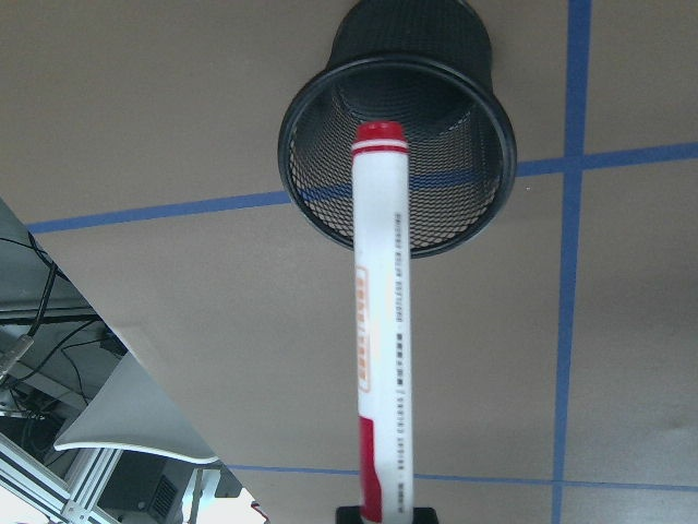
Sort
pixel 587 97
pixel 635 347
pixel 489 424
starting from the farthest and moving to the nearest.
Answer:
pixel 489 424 → pixel 635 347 → pixel 587 97

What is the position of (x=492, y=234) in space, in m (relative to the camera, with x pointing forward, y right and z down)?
(0.335, 0.095, -0.020)

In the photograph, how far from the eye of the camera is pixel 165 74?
29.9 cm

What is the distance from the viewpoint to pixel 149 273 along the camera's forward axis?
1.394ft

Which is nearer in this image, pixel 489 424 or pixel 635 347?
pixel 635 347

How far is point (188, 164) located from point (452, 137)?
178 mm

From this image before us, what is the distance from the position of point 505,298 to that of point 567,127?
138mm

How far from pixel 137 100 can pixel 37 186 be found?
128mm

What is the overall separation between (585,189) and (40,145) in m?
0.361

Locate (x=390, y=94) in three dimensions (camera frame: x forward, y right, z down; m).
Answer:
(0.276, 0.023, -0.093)

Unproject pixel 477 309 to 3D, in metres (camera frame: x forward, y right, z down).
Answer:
(0.386, 0.098, 0.035)

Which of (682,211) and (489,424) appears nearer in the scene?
(682,211)

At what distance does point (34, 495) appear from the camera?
3.490 feet

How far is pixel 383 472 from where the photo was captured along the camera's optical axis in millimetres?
119

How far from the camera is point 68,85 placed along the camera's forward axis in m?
0.315

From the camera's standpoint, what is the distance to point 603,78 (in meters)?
0.257

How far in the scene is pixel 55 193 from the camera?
381 millimetres

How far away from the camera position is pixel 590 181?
298 millimetres

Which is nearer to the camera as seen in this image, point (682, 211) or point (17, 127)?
point (682, 211)

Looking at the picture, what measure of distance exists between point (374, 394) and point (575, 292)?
284 mm

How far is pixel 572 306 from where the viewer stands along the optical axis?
36.6 cm

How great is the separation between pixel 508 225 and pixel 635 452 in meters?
0.306

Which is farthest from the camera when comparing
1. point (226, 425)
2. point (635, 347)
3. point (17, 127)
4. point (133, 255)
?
point (226, 425)
